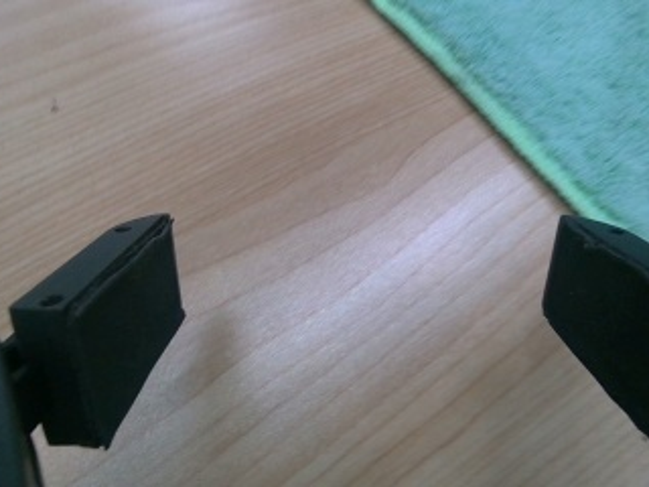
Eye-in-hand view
In this picture, how far from the camera is the surface at column 583, row 303? Reply in plain English.
Answer: The camera is separated from the surface at column 583, row 303 by 8.4 cm.
In this photo, does the surface at column 228, row 70 lie less than 40 cm from the point the shot was taken from? (yes/no)
Answer: Yes.
Estimate the distance between the camera and the surface at column 532, row 305. Reply in plain English.
Answer: From the viewpoint of this photo, the surface at column 532, row 305 is 12.1 cm away.
Is the surface at column 238, row 21 at less than 10 cm from the camera? (yes/no)
Answer: No.
Of the two, the surface at column 280, row 378 and the surface at column 400, row 120, which one is farther back? Reply in plain English.
Answer: In this photo, of the surface at column 280, row 378 and the surface at column 400, row 120, the more distant one is the surface at column 400, row 120.
